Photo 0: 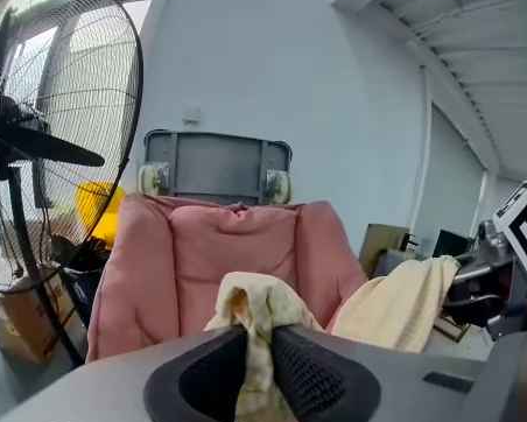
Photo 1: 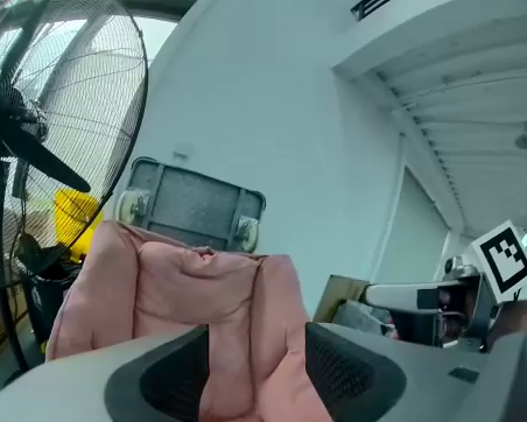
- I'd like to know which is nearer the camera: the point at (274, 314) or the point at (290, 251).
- the point at (274, 314)
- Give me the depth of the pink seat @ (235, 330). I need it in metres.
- 0.461 meters
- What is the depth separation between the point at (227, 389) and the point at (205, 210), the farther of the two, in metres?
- 0.491 meters
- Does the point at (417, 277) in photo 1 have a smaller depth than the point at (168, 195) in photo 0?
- no
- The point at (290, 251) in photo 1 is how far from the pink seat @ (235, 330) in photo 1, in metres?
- 0.859 meters
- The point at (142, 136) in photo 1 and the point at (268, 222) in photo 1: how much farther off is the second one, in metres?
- 0.326 meters
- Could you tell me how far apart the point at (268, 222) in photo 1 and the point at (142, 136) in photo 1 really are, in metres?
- 0.932 meters
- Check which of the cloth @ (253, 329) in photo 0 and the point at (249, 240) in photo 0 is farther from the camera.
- the point at (249, 240) in photo 0
